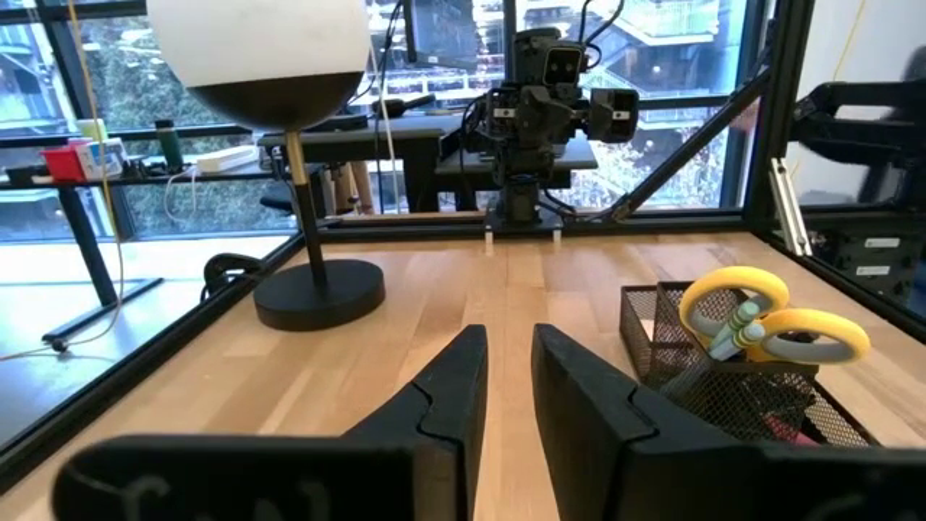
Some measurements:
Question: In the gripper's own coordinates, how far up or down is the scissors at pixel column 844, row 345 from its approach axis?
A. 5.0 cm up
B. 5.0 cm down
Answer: B

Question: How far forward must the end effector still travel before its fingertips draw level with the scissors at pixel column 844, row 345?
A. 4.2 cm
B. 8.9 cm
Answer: B

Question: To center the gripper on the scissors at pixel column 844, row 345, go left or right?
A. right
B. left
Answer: A

